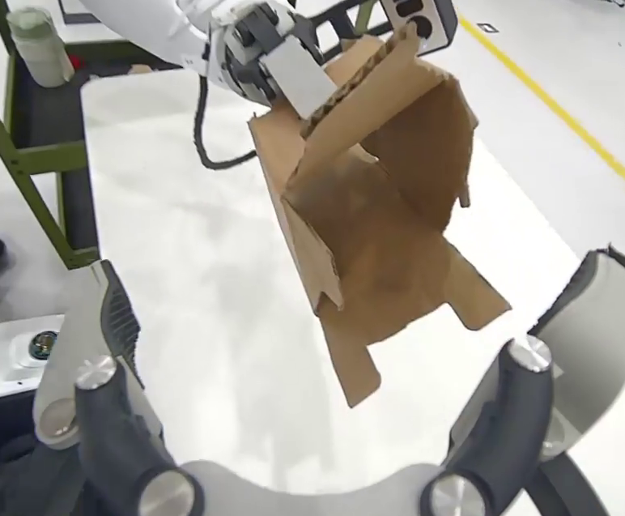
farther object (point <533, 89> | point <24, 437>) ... point <533, 89>
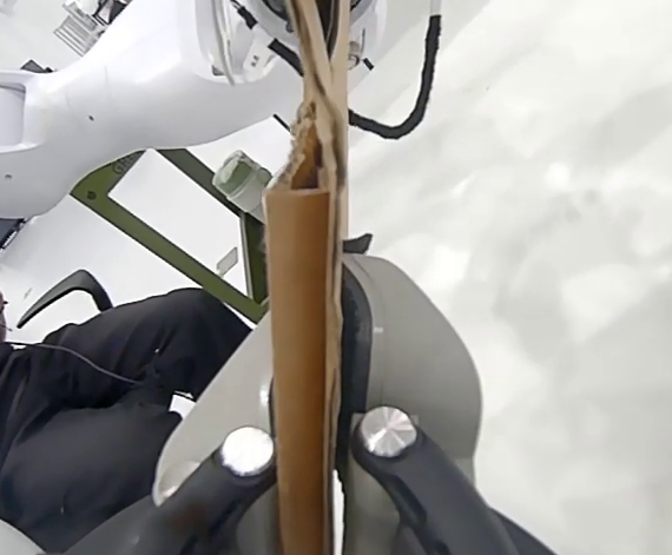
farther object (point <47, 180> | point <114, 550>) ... point <47, 180>
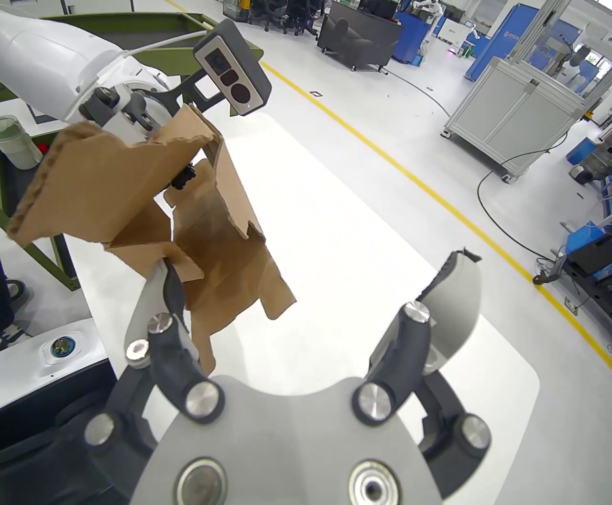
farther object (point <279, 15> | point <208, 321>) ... point <279, 15>
